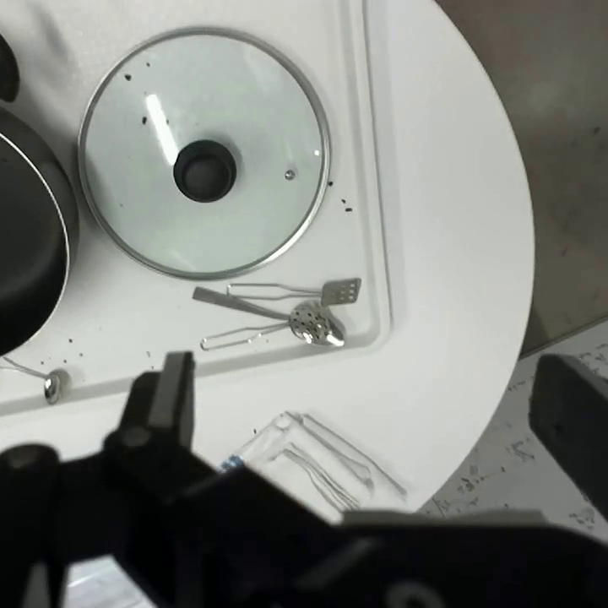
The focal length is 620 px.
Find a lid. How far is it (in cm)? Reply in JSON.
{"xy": [203, 165], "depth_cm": 55.1}
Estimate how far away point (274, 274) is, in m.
0.66
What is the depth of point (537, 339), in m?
1.53
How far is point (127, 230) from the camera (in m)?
0.64
